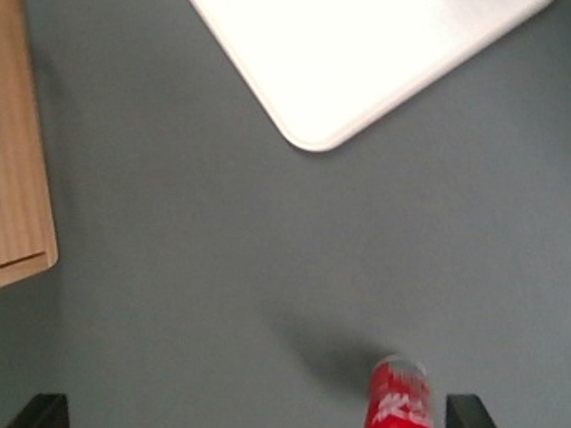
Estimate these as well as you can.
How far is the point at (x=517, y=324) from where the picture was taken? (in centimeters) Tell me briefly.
The depth of the point at (x=517, y=324) is 55.3 centimeters.

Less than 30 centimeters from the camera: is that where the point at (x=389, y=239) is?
No.

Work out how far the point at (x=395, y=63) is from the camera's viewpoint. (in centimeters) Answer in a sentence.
From the viewpoint of this photo, the point at (x=395, y=63) is 54.0 centimeters away.

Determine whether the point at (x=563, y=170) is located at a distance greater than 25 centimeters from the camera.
Yes.

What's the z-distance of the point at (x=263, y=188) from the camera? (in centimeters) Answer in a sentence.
The distance from the camera to the point at (x=263, y=188) comes out to 57.6 centimeters.

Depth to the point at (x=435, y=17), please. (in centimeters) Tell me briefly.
The point at (x=435, y=17) is at a depth of 53.0 centimeters.

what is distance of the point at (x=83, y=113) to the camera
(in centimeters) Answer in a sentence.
The point at (x=83, y=113) appears at a camera distance of 59.8 centimeters.

